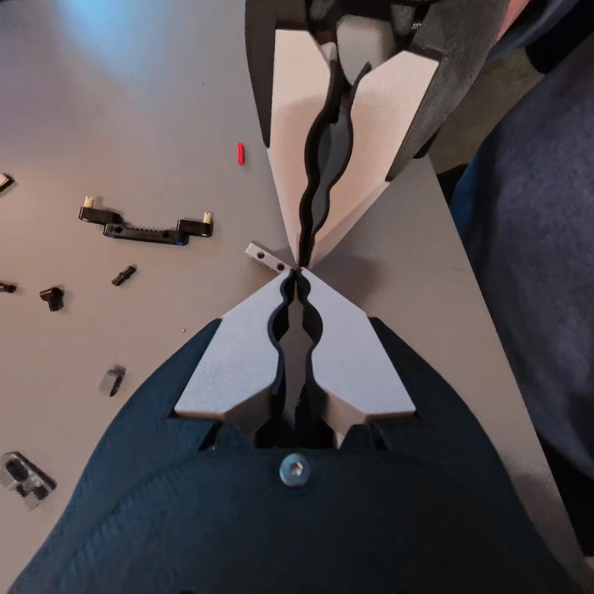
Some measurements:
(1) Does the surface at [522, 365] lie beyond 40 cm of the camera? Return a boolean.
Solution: False
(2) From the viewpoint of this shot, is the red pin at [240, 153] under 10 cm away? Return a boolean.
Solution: False
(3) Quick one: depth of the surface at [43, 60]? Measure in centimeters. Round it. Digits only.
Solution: 19
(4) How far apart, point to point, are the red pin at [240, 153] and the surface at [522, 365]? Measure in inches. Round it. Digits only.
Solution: 11
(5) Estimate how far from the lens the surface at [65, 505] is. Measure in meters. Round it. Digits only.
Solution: 0.15
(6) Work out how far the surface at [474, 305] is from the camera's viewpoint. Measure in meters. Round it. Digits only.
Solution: 0.18
